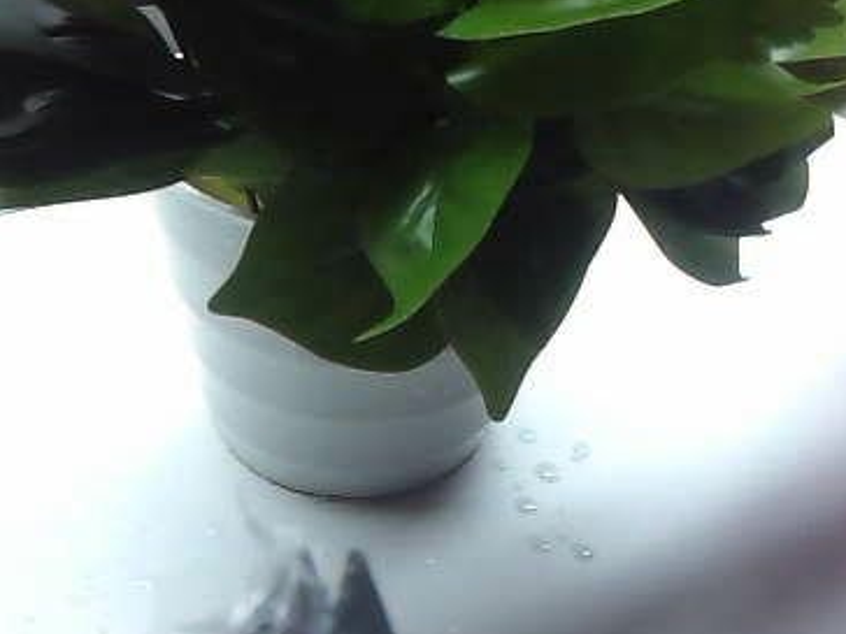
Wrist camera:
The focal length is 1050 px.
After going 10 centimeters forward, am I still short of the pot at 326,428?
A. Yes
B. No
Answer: A
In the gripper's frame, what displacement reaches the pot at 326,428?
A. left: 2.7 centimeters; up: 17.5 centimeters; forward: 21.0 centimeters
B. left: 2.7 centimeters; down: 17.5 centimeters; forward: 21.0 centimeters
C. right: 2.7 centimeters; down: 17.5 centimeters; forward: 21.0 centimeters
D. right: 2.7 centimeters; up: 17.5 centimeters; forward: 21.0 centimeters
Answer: B
